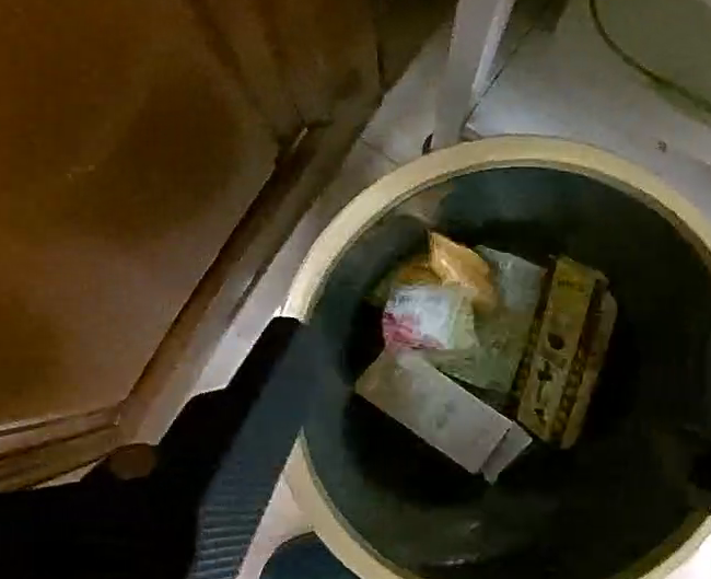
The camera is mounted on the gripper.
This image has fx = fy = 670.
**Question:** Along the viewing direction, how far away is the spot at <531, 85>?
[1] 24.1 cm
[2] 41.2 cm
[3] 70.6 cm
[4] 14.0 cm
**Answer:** [2] 41.2 cm

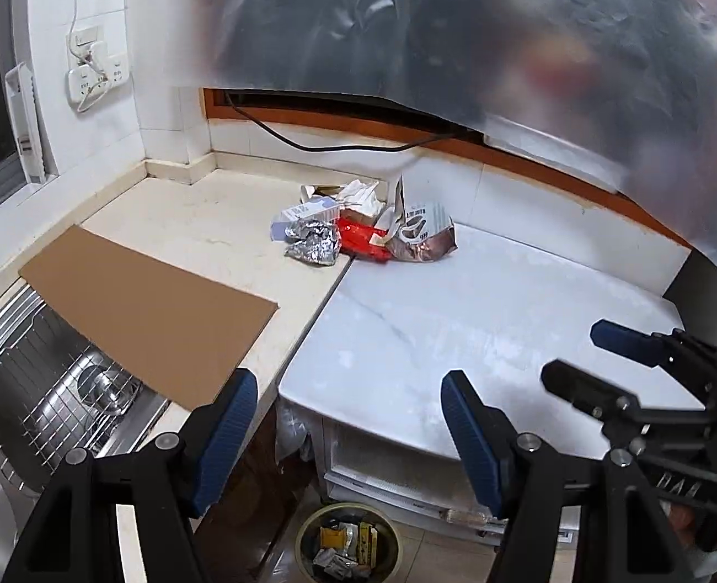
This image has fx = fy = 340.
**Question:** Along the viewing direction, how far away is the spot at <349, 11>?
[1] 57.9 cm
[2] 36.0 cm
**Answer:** [2] 36.0 cm

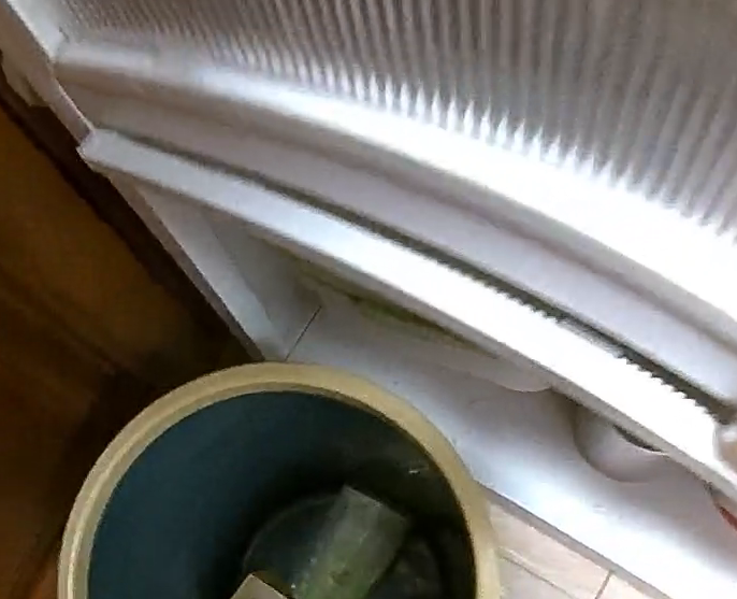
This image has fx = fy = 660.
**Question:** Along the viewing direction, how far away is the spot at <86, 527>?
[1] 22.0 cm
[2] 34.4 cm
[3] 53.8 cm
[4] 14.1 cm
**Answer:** [2] 34.4 cm

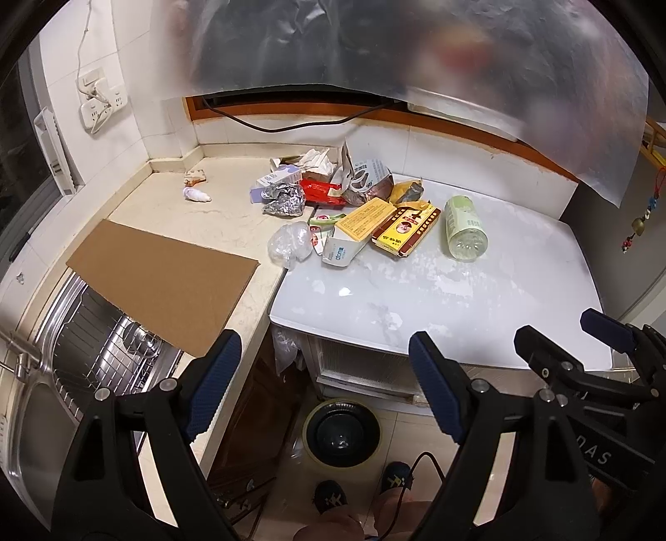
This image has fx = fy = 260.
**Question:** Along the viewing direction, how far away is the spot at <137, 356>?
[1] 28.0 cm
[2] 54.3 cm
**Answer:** [1] 28.0 cm

